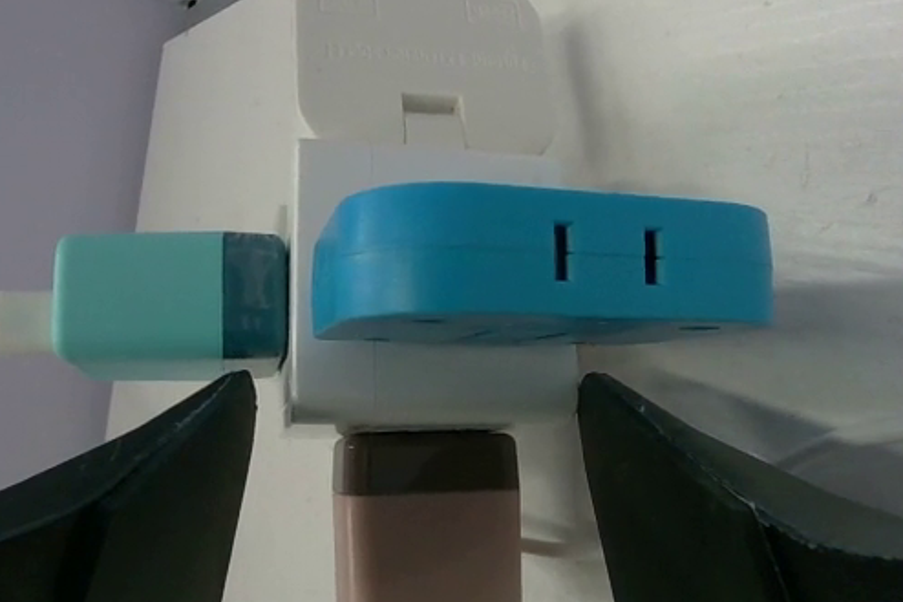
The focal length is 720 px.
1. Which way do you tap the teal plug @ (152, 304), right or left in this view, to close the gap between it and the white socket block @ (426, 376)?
right
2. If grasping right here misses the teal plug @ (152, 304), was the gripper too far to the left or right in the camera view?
right
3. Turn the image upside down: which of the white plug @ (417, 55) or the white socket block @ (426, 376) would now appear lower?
the white plug
